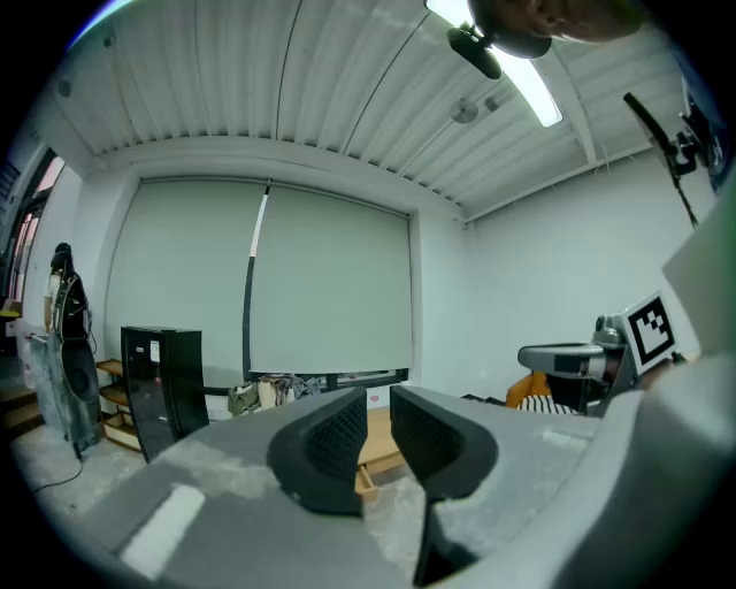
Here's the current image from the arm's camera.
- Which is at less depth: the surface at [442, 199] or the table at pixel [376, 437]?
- The table at pixel [376, 437]
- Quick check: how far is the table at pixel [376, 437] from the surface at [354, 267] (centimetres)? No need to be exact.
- 148 cm
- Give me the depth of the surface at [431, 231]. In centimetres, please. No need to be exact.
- 205 cm
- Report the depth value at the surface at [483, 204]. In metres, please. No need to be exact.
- 2.01 m
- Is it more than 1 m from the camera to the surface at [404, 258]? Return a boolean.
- True
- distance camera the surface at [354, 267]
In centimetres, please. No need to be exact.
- 179 cm
